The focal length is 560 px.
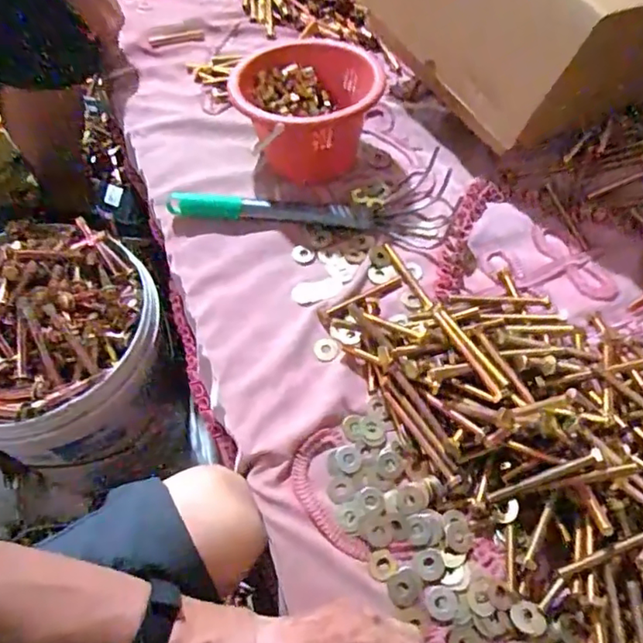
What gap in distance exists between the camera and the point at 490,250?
65.0 cm

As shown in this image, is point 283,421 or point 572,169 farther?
point 572,169

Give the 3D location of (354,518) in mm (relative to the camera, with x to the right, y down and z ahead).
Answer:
(29, 174, 491)

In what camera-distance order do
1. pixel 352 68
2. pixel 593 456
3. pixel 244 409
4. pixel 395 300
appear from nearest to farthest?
pixel 593 456 → pixel 244 409 → pixel 395 300 → pixel 352 68

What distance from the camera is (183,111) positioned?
0.774 metres

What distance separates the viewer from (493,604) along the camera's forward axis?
0.454m

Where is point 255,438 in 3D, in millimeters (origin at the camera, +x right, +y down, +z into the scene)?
(-63, 112, 530)

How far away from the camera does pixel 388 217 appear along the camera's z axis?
684mm

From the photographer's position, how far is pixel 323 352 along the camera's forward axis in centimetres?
57.8

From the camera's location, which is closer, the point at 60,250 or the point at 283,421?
the point at 283,421

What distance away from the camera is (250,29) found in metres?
0.872

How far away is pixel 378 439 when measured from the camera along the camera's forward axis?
1.743ft

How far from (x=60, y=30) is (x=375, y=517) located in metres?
0.764

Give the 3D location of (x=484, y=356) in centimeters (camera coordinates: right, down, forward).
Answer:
(15.4, 3.3, 52.5)

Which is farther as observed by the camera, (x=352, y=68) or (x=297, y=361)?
(x=352, y=68)

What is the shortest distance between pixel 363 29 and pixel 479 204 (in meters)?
0.349

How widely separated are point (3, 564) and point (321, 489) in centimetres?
25.3

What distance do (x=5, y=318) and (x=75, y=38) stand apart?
16.45 inches

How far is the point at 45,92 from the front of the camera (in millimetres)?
874

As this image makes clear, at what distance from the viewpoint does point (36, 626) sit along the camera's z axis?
35.3 centimetres

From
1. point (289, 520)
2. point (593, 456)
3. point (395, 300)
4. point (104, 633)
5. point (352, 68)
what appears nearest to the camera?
point (104, 633)

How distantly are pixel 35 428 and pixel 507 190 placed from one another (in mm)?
642

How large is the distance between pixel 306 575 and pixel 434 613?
109 mm
